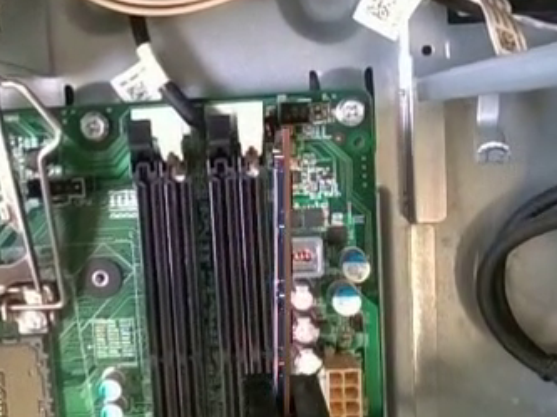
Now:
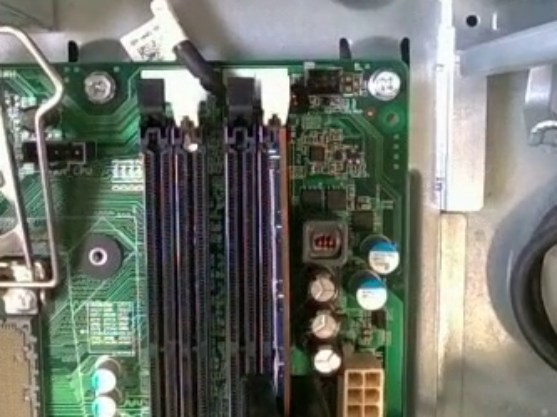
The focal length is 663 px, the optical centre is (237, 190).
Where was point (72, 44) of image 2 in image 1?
[68, 88]
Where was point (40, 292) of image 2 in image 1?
[50, 313]
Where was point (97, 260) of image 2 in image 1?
[100, 281]
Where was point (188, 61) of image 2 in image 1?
[172, 100]
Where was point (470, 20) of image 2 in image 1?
[425, 50]
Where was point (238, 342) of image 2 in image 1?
[229, 350]
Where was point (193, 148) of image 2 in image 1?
[180, 178]
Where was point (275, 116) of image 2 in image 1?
[251, 147]
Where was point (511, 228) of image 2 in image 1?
[474, 234]
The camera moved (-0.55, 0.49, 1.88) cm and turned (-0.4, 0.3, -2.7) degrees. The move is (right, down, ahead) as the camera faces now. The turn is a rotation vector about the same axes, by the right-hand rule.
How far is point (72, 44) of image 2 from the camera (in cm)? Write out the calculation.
Match in image 1: (68, 88)
Lens distortion: small
Corrected for the turn = (68, 88) rotated by (0.4, -0.3, 2.7) degrees = (69, 75)
Shift in y = 75 - 44 = 31 px
Pixels from centre = 75 - 190 = -115 px
Depth = (focal length × move down - pixels from centre × move ahead) / shift = (663 × 0.49 - (-115) × 1.88) / 31 = (324.87 - (-216.2)) / 31 = 541.07 / 31 = 17.5 cm
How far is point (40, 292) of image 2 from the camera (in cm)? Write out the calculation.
Match in image 1: (50, 313)
Lens distortion: small
Corrected for the turn = (50, 313) rotated by (0.4, -0.3, 2.7) degrees = (41, 299)
Shift in y = 299 - 292 = 7 px, too small to triangulate
Depth by eye ≈ 16.9 cm
